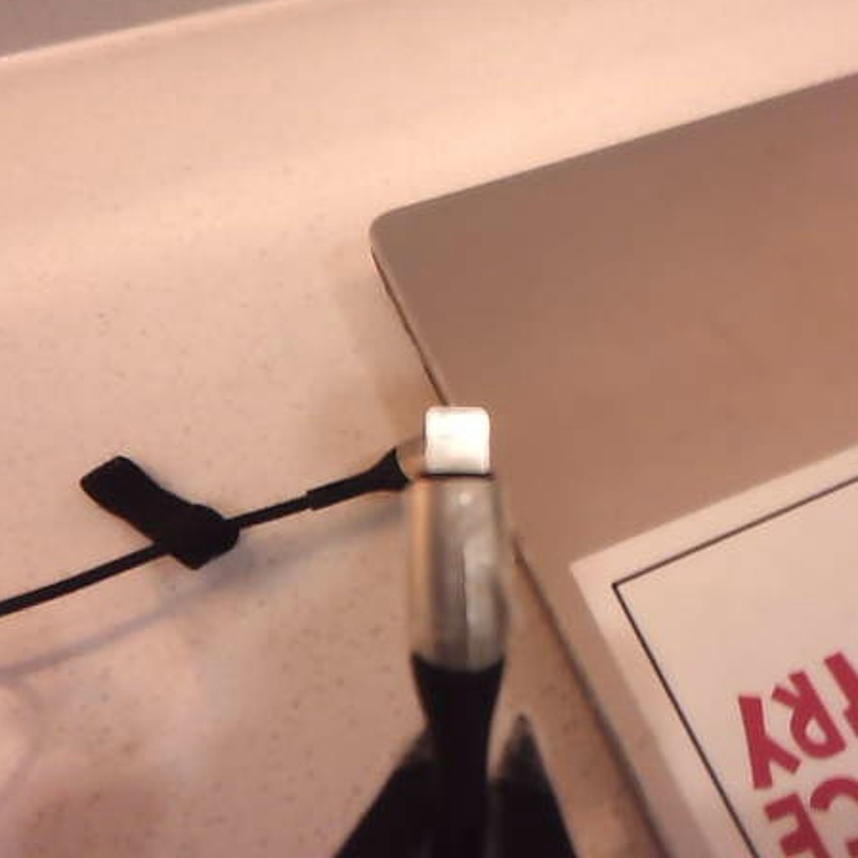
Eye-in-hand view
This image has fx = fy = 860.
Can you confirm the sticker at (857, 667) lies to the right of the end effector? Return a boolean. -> True
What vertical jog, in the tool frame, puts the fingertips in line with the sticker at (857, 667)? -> Down by 61 mm
